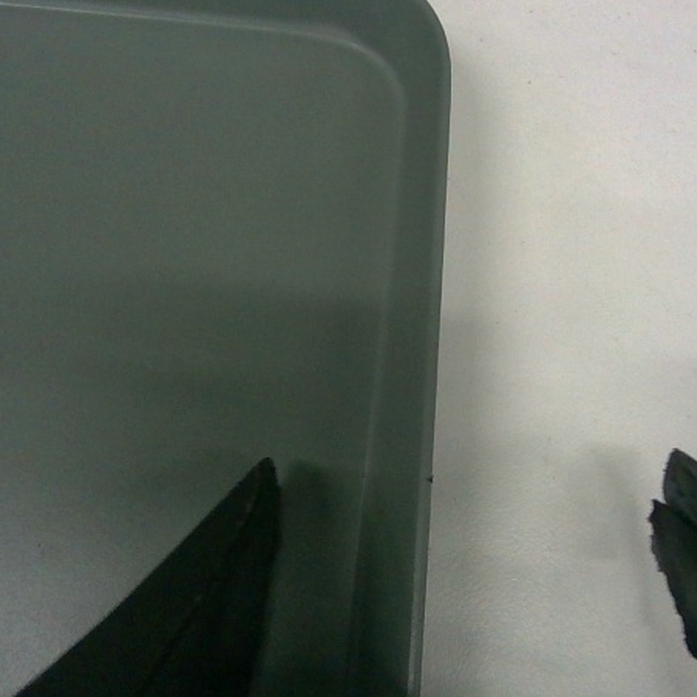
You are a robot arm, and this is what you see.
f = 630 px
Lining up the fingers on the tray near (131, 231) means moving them 2.5 inches to the left and 1.0 inches up.
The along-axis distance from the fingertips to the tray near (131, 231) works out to 1.6 inches.
